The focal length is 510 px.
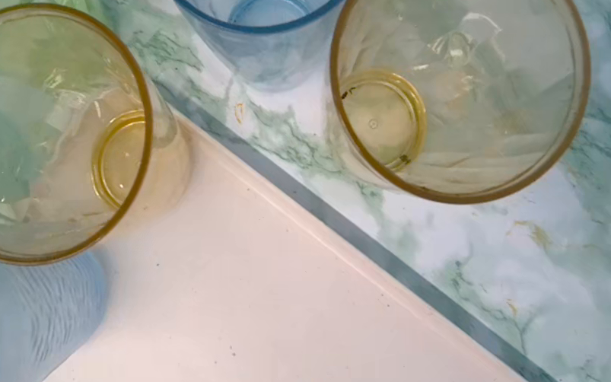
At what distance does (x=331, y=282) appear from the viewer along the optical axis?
0.31 m

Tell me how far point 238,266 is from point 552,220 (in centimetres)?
18.3

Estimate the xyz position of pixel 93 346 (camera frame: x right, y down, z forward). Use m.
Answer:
(-0.128, 0.087, 0.296)

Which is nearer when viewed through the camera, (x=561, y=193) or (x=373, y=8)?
(x=373, y=8)

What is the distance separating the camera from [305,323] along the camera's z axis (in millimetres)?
306

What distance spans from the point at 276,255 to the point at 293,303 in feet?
0.09

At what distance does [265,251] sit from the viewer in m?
0.31

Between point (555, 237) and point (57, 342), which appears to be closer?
point (57, 342)

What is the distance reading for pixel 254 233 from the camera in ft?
1.00

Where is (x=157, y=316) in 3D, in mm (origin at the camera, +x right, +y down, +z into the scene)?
(-89, 69, 299)

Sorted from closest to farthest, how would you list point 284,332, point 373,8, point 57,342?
1. point 373,8
2. point 57,342
3. point 284,332

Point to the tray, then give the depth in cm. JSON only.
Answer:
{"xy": [263, 323], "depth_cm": 30.4}

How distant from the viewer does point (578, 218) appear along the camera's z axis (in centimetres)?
32.4

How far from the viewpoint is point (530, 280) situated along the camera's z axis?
0.32 meters

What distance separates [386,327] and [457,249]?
0.06 meters

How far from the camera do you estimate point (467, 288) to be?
31.7 cm

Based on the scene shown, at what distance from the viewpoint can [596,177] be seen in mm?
326

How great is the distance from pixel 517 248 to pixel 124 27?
0.876 feet
